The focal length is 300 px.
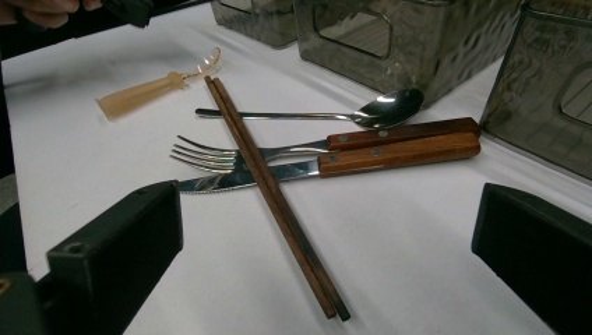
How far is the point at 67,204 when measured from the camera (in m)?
0.209

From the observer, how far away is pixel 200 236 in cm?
17.4

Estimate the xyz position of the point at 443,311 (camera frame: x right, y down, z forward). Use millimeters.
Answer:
(63, 61, 129)

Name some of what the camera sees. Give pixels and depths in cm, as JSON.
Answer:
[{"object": "chopsticks", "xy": [272, 189], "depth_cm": 18.3}, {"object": "knife", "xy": [328, 168], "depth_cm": 18.7}]

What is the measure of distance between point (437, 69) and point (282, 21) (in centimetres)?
17.6

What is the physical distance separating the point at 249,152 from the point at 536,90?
170 millimetres

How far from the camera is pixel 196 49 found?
1.198 feet

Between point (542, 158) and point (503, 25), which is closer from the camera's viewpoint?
point (542, 158)

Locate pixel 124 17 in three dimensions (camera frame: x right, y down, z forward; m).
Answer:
(-0.156, -0.139, 0.276)

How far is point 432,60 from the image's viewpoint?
20.0 centimetres

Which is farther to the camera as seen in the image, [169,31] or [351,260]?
[169,31]

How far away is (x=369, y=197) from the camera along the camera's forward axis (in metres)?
0.177

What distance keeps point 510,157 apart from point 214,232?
0.183 meters

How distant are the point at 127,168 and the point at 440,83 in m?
0.239

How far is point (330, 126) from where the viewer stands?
226mm

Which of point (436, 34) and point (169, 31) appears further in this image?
point (169, 31)

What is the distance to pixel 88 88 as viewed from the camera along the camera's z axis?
333 millimetres

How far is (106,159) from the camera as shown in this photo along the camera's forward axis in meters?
0.237
